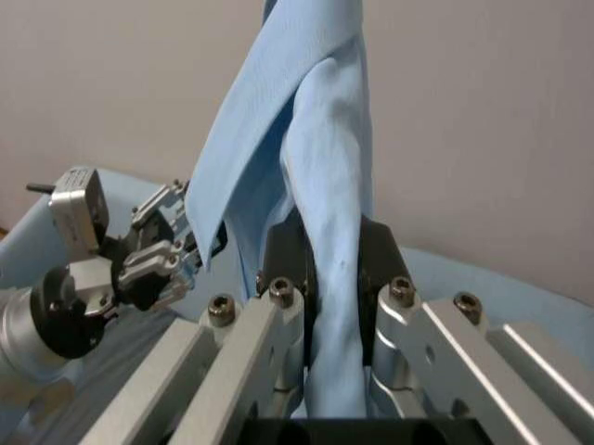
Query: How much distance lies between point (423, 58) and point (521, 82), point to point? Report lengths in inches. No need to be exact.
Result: 7 in
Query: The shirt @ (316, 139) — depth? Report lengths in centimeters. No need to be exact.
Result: 12 cm
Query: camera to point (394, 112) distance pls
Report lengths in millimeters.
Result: 629 mm
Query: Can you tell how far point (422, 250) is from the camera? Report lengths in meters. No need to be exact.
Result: 0.70 m
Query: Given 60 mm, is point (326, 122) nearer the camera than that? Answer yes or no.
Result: no
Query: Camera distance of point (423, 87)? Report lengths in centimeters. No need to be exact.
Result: 59 cm
